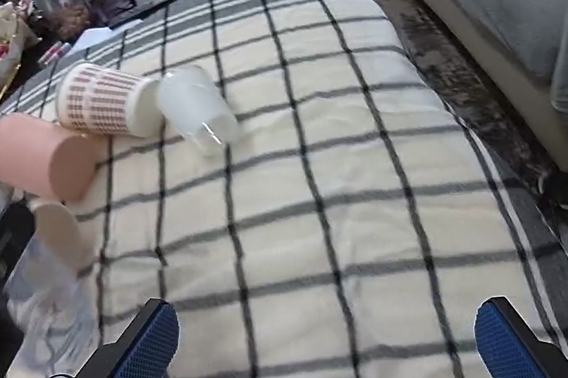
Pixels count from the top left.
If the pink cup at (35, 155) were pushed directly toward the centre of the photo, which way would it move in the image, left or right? right
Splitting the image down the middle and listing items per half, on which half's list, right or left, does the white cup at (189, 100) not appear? right
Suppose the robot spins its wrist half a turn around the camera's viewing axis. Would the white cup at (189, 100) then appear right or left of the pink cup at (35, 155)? left
